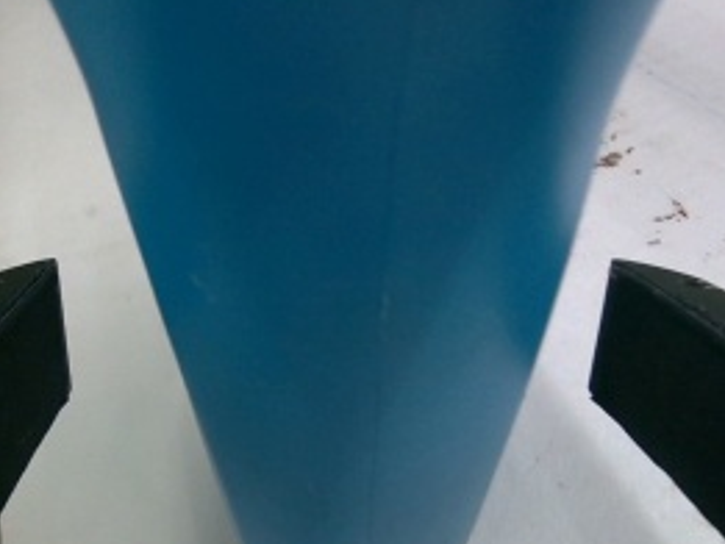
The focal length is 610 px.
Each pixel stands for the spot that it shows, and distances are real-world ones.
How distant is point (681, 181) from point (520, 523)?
155 millimetres

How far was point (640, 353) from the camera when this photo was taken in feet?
0.31

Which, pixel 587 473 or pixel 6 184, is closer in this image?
pixel 587 473

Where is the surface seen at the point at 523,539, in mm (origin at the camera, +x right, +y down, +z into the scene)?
(39, 66, 158)

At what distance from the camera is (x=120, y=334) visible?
0.630 feet

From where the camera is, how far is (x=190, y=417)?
174 millimetres

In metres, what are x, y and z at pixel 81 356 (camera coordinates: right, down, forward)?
(-0.091, 0.028, 0.186)

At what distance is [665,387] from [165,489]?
0.12 metres

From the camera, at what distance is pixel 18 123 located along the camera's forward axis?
0.27m

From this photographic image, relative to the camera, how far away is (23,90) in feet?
0.93

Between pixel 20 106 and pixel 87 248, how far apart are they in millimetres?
114

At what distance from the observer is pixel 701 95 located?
11.32 inches

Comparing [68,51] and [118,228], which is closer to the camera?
[118,228]

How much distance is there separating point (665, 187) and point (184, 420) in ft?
0.64

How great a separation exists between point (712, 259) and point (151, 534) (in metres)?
0.20

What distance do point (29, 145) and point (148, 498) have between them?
7.13 inches

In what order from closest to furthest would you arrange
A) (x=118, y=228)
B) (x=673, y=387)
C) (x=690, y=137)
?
(x=673, y=387), (x=118, y=228), (x=690, y=137)

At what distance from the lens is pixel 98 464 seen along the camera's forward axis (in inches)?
6.42

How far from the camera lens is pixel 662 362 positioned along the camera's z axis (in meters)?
0.09

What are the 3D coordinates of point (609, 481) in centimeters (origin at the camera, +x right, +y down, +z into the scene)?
(6.3, 5.4, 16.9)

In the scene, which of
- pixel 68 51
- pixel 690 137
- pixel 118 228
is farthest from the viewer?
pixel 68 51

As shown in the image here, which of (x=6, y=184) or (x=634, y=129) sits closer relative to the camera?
(x=6, y=184)

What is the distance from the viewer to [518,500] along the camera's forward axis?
0.16 m
